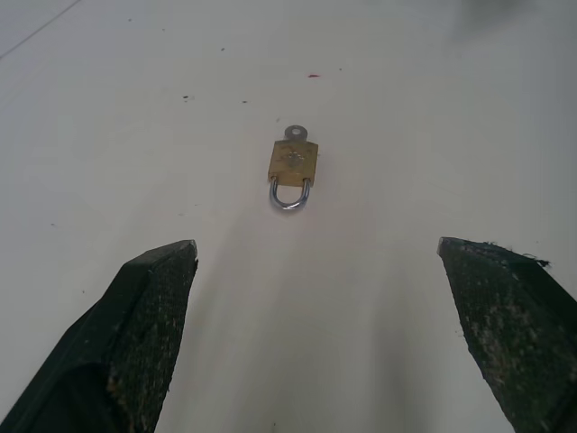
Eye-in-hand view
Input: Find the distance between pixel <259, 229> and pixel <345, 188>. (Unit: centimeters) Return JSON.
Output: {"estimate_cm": 4.9}
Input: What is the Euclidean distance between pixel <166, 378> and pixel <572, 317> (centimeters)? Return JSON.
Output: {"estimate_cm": 8.1}
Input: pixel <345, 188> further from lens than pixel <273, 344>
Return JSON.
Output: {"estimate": true}
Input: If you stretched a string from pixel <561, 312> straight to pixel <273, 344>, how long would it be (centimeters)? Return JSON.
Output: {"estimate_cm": 10.6}
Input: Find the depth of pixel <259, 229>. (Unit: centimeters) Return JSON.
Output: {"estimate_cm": 17.4}
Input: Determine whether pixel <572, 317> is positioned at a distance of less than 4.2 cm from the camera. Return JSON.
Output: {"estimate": false}
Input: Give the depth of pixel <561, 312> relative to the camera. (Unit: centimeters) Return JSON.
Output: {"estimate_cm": 6.2}
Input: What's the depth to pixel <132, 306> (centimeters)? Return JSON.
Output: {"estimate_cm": 6.5}
